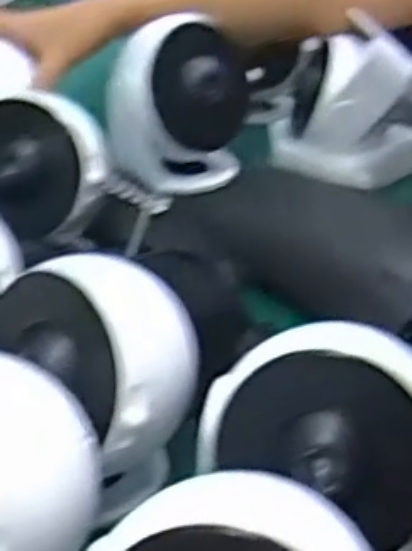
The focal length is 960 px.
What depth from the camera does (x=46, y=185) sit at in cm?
65.6

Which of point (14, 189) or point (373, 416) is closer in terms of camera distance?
point (373, 416)

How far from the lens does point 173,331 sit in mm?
469

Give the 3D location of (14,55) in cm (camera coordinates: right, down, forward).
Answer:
(-15.8, -18.2, 80.4)

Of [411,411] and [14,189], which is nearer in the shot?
[411,411]

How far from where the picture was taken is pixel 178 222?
0.758 meters

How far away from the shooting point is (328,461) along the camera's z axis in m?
0.399

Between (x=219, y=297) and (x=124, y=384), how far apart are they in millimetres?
106

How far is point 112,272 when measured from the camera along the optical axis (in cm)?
46.7

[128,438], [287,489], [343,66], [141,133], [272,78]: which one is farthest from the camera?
[272,78]

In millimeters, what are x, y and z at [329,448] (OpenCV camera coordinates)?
(52, 73, 400)

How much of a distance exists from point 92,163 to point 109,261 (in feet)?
0.667

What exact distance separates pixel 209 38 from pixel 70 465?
421 mm

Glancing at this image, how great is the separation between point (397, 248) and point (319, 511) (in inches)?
17.18

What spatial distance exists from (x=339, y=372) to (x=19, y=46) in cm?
51.2

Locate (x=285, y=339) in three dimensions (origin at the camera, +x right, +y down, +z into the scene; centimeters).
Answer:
(3.6, 2.9, 43.2)

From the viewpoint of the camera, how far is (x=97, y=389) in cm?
44.2

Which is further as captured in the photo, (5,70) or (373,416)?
(5,70)

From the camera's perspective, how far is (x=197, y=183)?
2.542ft

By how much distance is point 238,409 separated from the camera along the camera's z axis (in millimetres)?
421

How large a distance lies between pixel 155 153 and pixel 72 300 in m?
0.314

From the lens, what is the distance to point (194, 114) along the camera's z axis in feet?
2.329

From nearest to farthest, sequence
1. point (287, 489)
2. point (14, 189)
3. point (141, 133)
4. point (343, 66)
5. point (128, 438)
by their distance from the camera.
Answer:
point (287, 489), point (128, 438), point (14, 189), point (141, 133), point (343, 66)
